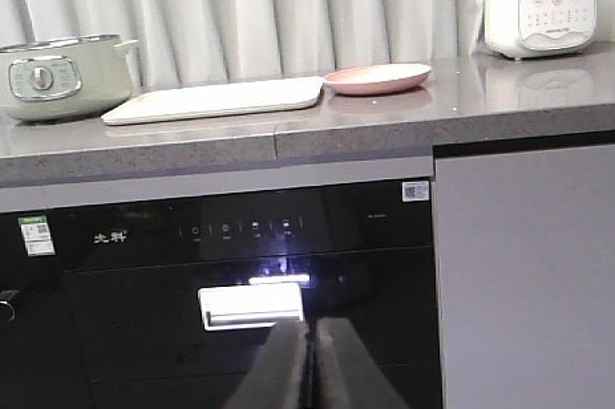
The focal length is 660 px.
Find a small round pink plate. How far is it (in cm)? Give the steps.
Position in the image: (364, 85)
Endpoints: (324, 83), (426, 75)
Size in the image = √((426 - 324)² + (83 - 75)²) = 102 px
Real size ≈ 18.0 cm
Distance = focal length · real size / size in the image = 660 · 18.0 / 102 = 116.5 cm
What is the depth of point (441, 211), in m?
0.985
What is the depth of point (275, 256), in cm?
103.1
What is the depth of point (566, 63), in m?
1.253
